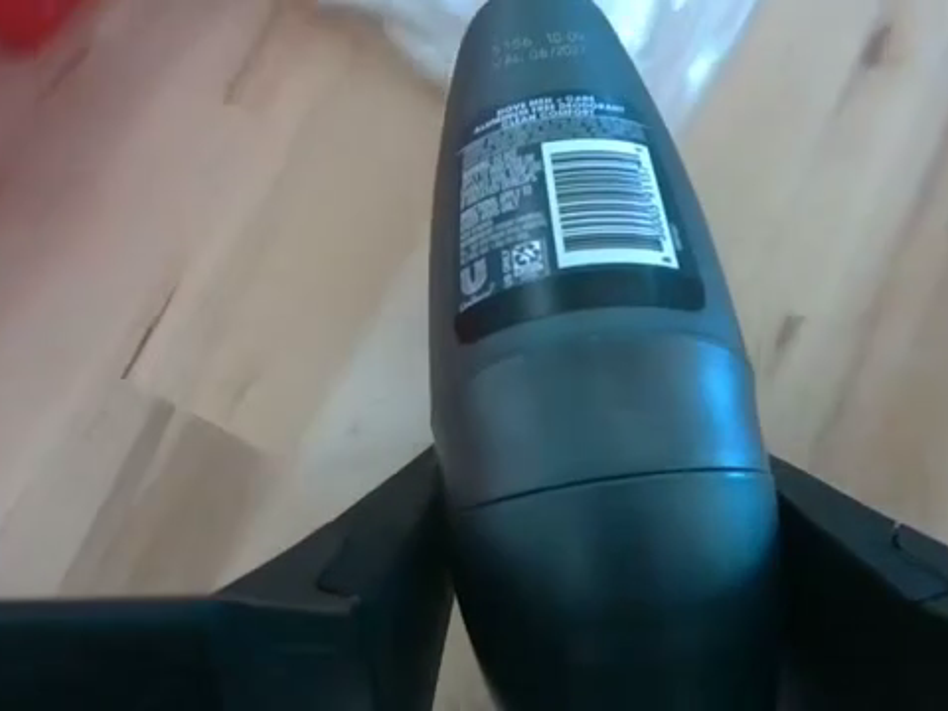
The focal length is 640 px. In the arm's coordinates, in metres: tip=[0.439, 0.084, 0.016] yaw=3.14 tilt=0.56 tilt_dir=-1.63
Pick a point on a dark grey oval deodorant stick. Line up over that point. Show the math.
Dark grey oval deodorant stick: pixel (581, 376)
Going straight down, the gripper lands at: (602, 473)
Gap right in the picture ≈ -0.007 m
Gap up in the picture ≈ 0.010 m
Picture right, in the arm's axes = (cos(yaw), sin(yaw)) = (cos(3.14), sin(3.14)) = (-1.000, 0.002)
Picture up, in the arm's axes = (-sin(yaw), cos(yaw)) = (-0.002, -1.000)
Move = gap right · picture right + gap up · picture up = -0.007 · (-1.000, 0.002) + 0.010 · (-0.002, -1.000) = (0.007, -0.010) m
Target = tip + move = (0.439, 0.084) + (0.007, -0.010) = (0.446, 0.074) m
Length of the move = √(0.007² + (-0.010)²) = 0.012 m
Lined up before the move (within 0.02 m)? 0.012 < 0.02, so yes
